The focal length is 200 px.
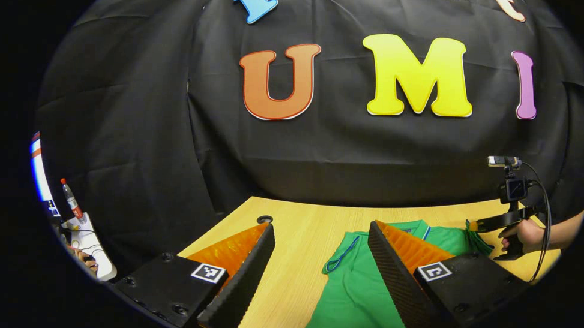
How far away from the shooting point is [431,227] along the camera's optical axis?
38.6 cm

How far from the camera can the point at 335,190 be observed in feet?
2.008

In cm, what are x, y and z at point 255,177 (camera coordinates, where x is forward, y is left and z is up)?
(70.5, 13.5, -5.6)

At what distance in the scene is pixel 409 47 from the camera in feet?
1.236

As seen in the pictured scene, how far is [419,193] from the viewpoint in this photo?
0.505 m

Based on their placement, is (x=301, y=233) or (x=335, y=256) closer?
(x=335, y=256)

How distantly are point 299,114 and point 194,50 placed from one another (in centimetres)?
59.0

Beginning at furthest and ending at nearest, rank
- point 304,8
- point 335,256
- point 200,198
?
1. point 200,198
2. point 304,8
3. point 335,256

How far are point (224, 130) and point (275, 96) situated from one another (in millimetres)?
242

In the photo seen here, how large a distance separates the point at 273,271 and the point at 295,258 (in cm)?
6.2

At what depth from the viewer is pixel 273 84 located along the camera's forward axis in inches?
22.77

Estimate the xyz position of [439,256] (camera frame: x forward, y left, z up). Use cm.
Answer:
(7.2, -7.8, -6.2)

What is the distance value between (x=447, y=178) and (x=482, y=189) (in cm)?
17.1

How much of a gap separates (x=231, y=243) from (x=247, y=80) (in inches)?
25.11

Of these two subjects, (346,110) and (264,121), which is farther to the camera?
(264,121)

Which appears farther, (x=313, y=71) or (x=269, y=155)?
(x=269, y=155)

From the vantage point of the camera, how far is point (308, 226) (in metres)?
0.525

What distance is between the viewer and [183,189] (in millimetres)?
682

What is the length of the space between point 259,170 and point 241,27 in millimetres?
651

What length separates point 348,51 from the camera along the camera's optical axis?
0.456 metres

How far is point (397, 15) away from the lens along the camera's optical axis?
1.139 feet

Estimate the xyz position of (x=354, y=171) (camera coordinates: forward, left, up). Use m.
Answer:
(0.557, -0.187, -0.027)

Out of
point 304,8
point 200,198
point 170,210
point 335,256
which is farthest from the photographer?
point 200,198
